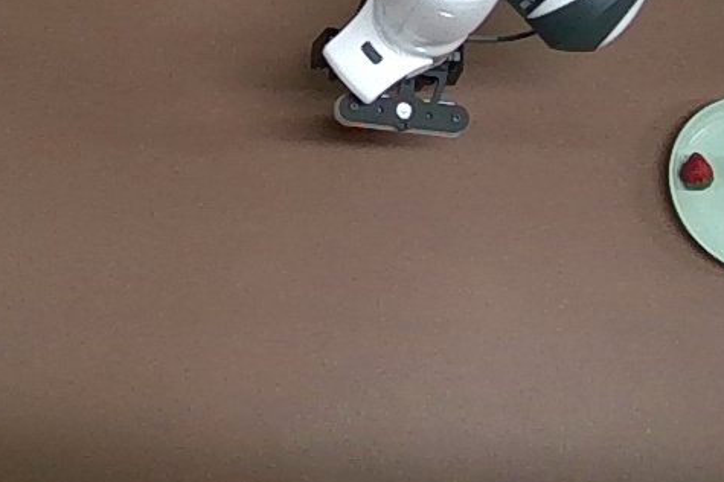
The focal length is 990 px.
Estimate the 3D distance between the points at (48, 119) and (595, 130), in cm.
60.7
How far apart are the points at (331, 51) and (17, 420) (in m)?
0.496
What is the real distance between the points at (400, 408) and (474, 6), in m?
0.468
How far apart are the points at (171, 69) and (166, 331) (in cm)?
29.0
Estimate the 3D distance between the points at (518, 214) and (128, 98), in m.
0.446
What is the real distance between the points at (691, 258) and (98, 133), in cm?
65.0
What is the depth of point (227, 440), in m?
0.996
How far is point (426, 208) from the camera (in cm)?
107.3
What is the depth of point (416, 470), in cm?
98.7
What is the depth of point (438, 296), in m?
1.043
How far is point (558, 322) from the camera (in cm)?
103.1
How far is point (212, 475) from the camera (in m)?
0.984
